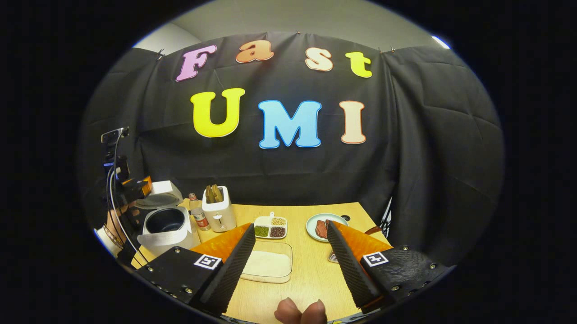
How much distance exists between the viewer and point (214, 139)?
0.709 m

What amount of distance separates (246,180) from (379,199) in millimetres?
891

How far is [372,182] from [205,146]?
1076 mm

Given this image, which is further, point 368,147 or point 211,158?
point 368,147

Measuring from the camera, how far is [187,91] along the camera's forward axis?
1.908 feet

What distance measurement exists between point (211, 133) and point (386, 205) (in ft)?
4.134

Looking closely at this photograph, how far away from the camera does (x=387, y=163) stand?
802 mm

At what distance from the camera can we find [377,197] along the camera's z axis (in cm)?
84.9

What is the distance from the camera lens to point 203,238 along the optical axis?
1.584ft

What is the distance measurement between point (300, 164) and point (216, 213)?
1.752 feet

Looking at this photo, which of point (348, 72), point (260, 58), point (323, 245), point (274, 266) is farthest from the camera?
point (348, 72)

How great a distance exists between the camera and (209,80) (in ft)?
1.938

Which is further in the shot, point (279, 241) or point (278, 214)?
point (278, 214)

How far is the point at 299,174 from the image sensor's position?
838 mm

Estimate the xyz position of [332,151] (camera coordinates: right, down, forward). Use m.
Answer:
(0.251, -0.089, 0.819)

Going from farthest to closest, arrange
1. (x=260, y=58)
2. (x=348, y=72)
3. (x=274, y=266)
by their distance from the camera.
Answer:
(x=348, y=72), (x=260, y=58), (x=274, y=266)

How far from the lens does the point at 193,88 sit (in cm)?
58.3

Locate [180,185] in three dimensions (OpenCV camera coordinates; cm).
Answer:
(-71.9, 14.9, 74.7)

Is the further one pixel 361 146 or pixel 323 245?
pixel 361 146

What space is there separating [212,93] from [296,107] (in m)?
0.478

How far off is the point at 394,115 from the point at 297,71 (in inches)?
27.14

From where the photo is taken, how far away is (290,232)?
57.6 cm

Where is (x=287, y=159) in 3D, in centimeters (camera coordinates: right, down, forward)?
(-1.4, -3.9, 80.3)
